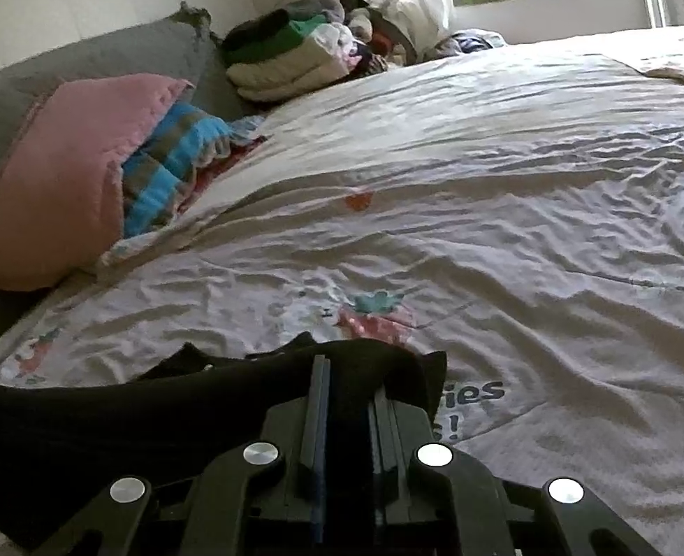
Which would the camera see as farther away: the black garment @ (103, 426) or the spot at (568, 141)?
the spot at (568, 141)
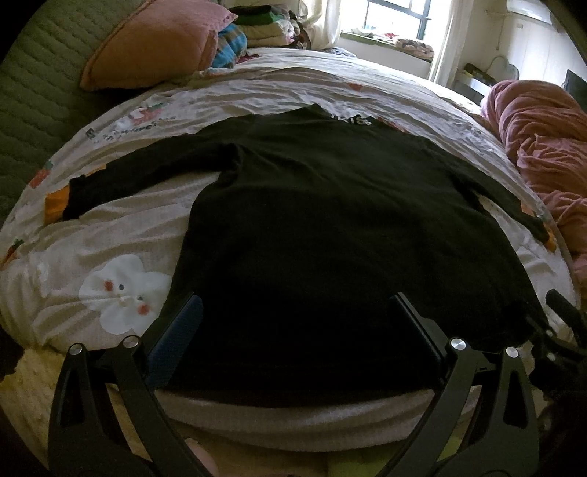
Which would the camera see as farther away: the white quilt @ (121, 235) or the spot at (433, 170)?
the spot at (433, 170)
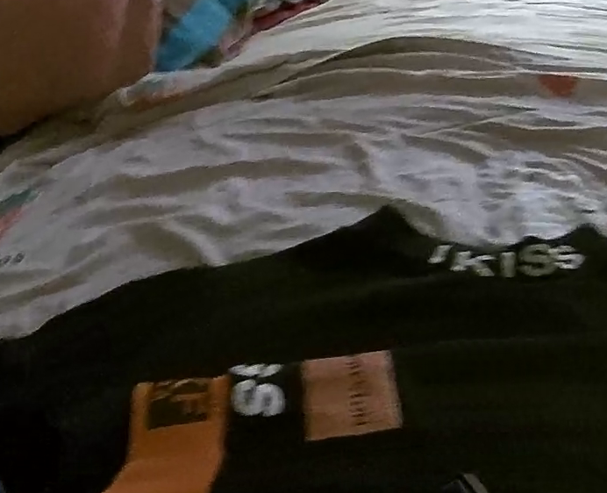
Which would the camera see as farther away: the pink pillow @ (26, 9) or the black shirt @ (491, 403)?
the pink pillow
